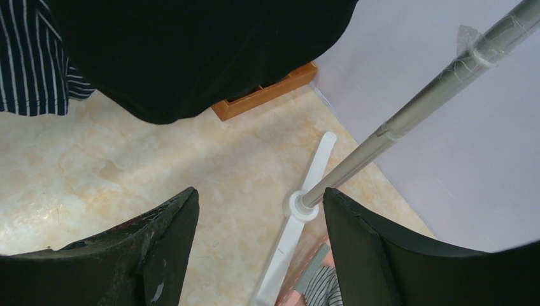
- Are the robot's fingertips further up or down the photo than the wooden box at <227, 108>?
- down
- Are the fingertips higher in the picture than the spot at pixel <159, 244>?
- yes
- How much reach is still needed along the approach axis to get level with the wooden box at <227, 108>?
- 30.0 cm
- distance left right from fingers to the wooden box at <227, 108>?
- 7.1 cm to the left
